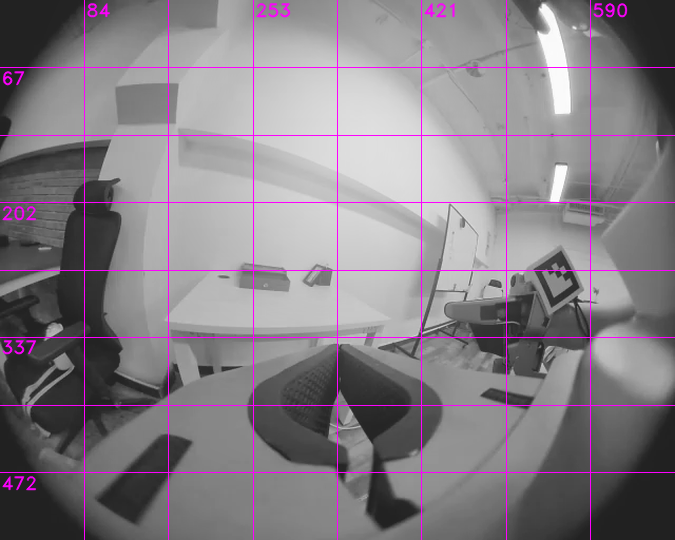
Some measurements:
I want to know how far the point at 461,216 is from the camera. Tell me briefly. Looks like 1.58 metres.
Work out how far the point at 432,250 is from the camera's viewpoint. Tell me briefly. 1.91 metres from the camera.
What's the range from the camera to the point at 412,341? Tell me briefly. Close to 2.15 metres.
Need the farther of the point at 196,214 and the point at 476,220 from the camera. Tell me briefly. The more distant is the point at 476,220.
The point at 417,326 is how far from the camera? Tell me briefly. It's roughly 2.12 metres from the lens.
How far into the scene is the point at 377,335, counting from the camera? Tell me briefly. About 0.72 metres from the camera.
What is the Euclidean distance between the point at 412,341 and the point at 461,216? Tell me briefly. Just about 1.84 metres.
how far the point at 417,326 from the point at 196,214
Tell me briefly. About 2.67 metres.
